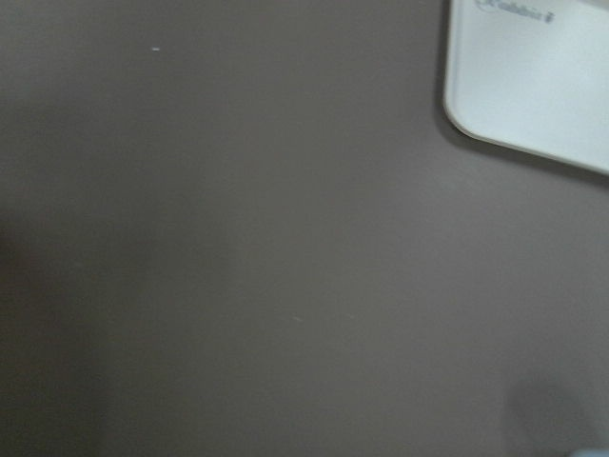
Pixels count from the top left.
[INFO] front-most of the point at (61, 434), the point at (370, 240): The point at (61, 434)
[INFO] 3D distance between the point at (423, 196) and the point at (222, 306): 0.191 m
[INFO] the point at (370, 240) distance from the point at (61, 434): 0.256 m
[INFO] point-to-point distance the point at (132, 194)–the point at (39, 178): 0.069 m
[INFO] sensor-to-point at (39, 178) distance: 0.331 m
